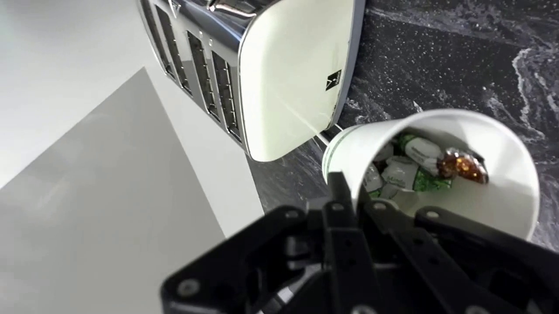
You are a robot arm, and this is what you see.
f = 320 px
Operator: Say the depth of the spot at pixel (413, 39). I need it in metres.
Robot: 0.349 metres
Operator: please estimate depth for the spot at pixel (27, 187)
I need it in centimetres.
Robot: 50.8 centimetres
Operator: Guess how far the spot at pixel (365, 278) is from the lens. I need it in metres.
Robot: 0.081 metres
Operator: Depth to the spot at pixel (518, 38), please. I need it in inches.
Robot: 10.8 inches
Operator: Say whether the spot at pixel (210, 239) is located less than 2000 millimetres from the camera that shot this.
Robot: yes
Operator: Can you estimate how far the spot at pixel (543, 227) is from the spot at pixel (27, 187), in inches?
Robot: 28.0 inches
